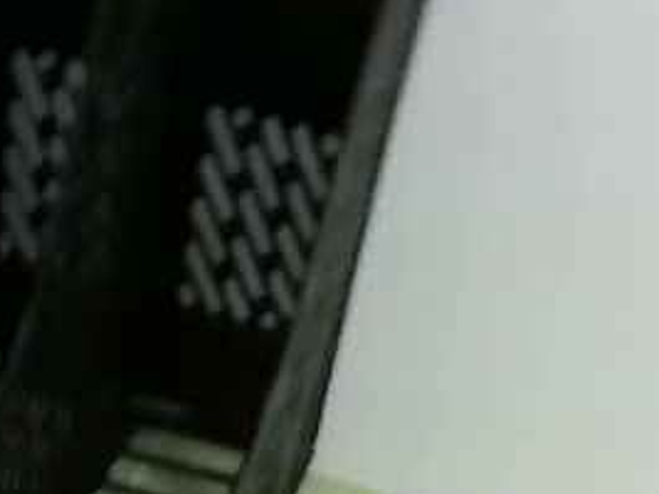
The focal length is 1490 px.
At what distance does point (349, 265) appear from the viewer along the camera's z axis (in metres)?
0.538

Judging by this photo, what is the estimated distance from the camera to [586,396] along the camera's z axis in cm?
56.5

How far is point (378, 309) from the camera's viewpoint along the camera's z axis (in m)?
0.569

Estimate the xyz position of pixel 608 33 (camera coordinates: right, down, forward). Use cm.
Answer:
(8.9, -6.8, 50.7)

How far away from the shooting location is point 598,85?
1.689 ft

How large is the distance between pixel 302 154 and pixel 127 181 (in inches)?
2.80

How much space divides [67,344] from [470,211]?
154 mm

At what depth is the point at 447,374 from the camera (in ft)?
1.885

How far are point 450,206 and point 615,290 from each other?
0.065 metres

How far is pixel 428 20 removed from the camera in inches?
20.42

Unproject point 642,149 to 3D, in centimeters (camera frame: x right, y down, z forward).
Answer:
(10.4, -3.2, 52.0)

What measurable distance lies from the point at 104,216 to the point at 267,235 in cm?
8.7

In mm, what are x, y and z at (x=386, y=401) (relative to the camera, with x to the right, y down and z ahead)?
(22, 60, 586)

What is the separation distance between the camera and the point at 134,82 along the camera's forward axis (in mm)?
483

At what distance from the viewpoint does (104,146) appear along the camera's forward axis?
1.542 feet

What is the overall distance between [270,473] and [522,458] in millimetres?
140

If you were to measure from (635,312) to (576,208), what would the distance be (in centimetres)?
4.5

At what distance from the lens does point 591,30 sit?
0.508 m
